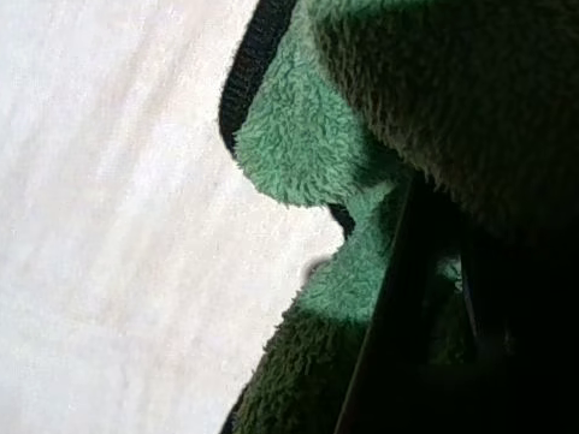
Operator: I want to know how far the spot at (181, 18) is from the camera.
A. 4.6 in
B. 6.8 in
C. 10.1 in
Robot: B.
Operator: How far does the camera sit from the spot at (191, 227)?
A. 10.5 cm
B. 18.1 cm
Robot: B.
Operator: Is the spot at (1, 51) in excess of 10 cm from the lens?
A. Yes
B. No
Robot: A.
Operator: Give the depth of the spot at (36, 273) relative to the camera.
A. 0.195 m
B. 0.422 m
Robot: A.
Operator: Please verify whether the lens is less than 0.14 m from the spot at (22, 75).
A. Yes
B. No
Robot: B.
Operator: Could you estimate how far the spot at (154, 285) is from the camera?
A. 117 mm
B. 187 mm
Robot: B.
